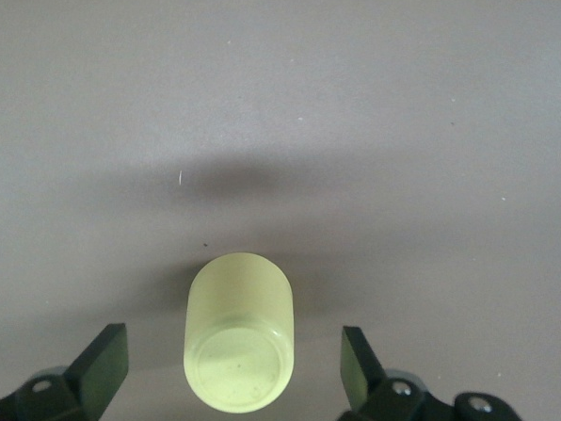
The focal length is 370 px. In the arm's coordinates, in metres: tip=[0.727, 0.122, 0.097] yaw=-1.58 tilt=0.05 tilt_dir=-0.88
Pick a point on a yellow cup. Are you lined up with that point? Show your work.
Yellow cup: at (239, 309)
Going straight down, the gripper lands at: (238, 318)
Gap right in the picture ~ 0.000 m
Gap up in the picture ~ 0.002 m
Picture right, in the arm's axes = (cos(yaw), sin(yaw)) = (cos(-1.58), sin(-1.58)) = (-0.009, -1.000)
Picture up, in the arm's axes = (-sin(yaw), cos(yaw)) = (1.000, -0.009)
Move = gap right * picture right + gap up * picture up = 0.000 * (-0.009, -1.000) + 0.002 * (1.000, -0.009) = (0.002, 0.000) m
Goal = tip + move = (0.727, 0.122) + (0.002, 0.000) = (0.729, 0.122) m
Length of the move = sqrt(0.002**2 + 0.000**2) = 0.002 m
Lined up (within 0.02 m)? 0.002 < 0.02, so yes
